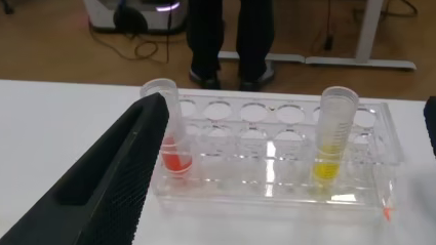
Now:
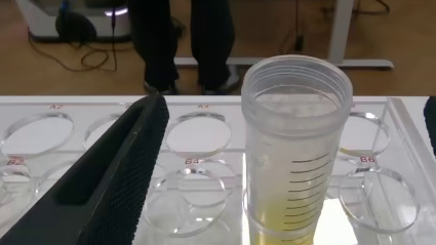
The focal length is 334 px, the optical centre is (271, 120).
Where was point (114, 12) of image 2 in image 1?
[164, 8]
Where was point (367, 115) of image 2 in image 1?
[369, 111]
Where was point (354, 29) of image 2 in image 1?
[382, 30]
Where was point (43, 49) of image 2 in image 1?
[102, 39]
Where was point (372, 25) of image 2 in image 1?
[399, 27]
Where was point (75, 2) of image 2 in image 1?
out of view
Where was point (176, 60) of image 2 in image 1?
[221, 54]
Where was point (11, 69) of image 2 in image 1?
[76, 55]
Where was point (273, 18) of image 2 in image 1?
[305, 17]
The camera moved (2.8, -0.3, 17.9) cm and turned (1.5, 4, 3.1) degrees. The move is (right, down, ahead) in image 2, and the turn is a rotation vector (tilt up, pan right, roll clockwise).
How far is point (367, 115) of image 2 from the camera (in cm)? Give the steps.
Same point in image 1: (369, 111)
Lens distortion: small
With the camera's turn undone = (369, 111) rotated by (-1.5, -4, -3.1) degrees = (344, 115)
Parallax in x = 344 − 367 = -23 px
Pixels from centre = 344 − 271 = 73 px
Depth = (focal length × move right − pixels from centre × move ahead) / parallax = (334 × 2.8 − 73 × 17.9) / (-23) = (935.2 − 1306.7) / (-23) = -371.5 / (-23) = 16.2 cm
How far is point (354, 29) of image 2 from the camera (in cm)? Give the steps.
Same point in image 1: (382, 30)
Lens distortion: small
With the camera's turn undone = (382, 30) rotated by (-1.5, -4, -3.1) degrees = (351, 36)
Parallax in y = 36 − 29 = 7 px, too small to triangulate
Estimated depth ≈ 198.2 cm
